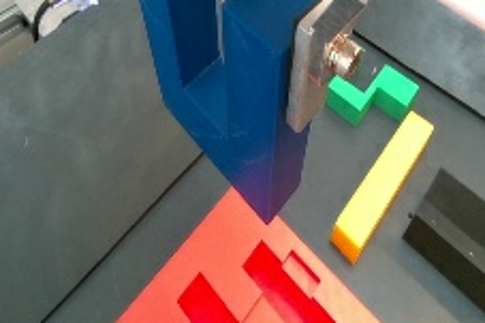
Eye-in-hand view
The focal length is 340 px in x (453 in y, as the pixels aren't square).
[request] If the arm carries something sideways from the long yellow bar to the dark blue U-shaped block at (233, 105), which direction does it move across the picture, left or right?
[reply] Left
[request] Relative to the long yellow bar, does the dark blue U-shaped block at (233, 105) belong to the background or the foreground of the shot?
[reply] The foreground
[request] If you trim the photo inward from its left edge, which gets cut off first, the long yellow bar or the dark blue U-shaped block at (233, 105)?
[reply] The dark blue U-shaped block
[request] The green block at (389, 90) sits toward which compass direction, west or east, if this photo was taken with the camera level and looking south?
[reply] West
